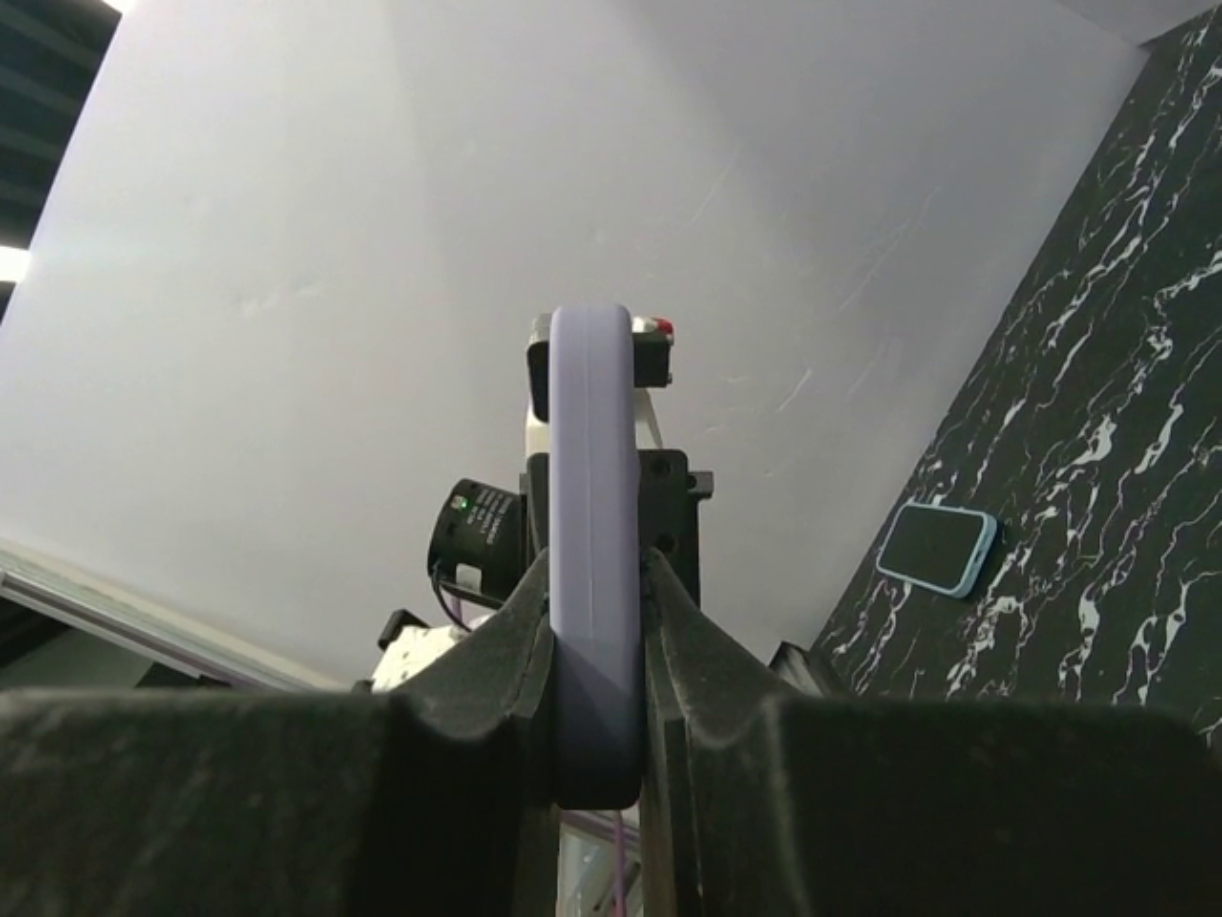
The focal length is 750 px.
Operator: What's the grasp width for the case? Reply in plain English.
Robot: Probably around 1.2 cm.
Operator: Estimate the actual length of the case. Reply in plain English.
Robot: About 6.8 cm, I think.
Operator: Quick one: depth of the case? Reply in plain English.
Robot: Close to 10.4 cm.
